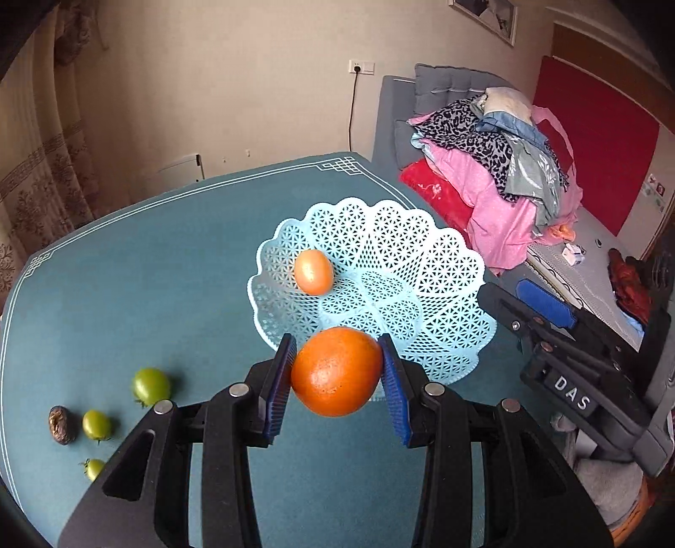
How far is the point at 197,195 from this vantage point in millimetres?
379

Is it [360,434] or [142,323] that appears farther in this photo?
[142,323]

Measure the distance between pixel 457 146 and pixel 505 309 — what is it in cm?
134.5

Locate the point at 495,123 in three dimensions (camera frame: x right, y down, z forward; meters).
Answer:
(0.778, -0.741, 0.914)

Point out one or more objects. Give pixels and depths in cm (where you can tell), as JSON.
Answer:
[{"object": "small orange fruit", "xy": [312, 270], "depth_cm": 23.4}, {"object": "teal table mat", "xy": [147, 295], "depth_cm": 24.1}, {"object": "brown wrinkled fruit", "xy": [60, 424]}, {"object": "light blue lattice basket", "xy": [448, 270], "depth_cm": 26.0}]

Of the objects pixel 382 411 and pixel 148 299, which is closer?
pixel 382 411

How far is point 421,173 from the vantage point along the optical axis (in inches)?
54.54

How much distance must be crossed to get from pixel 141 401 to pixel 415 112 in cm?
181.0

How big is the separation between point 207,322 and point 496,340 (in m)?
0.31

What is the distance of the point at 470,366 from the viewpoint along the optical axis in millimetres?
158

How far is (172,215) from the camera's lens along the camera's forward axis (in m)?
0.34

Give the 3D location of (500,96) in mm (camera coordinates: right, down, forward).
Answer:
(998, -1083, 1034)

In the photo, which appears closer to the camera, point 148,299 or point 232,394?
point 232,394

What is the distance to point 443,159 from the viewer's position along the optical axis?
123.3cm

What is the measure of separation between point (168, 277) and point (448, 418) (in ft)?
1.00

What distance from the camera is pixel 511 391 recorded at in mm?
200

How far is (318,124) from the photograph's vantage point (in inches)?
52.85

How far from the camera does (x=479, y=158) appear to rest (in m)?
1.02
